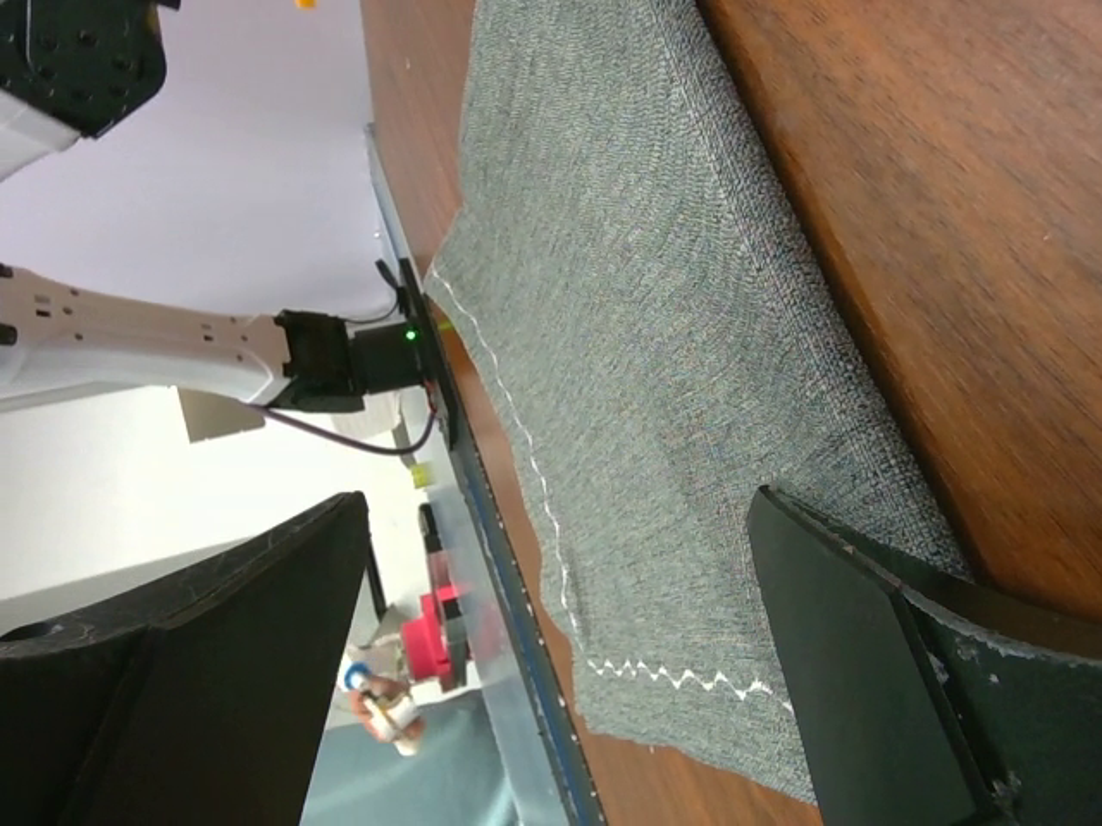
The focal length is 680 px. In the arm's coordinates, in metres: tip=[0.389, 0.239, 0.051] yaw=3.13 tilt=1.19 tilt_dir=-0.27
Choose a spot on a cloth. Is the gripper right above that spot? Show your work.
Cloth: pixel (625, 276)
Where the gripper would land: (716, 460)
Error right in the picture ≈ -0.053 m
Error up in the picture ≈ 0.024 m
Picture right, in the arm's axes = (cos(yaw), sin(yaw)) = (cos(3.13), sin(3.13)) = (-1.000, 0.012)
Picture up, in the arm's axes = (-sin(yaw), cos(yaw)) = (-0.012, -1.000)
Move = error right × picture right + error up × picture up = -0.053 × (-1.000, 0.012) + 0.024 × (-0.012, -1.000) = (0.053, -0.025) m
New position = tip + move = (0.389, 0.239) + (0.053, -0.025) = (0.442, 0.214) m
Length of the move = √(0.053² + (-0.025)²) = 0.059 m
Lined up (within 0.02 m)? 0.059 ≥ 0.02, so no
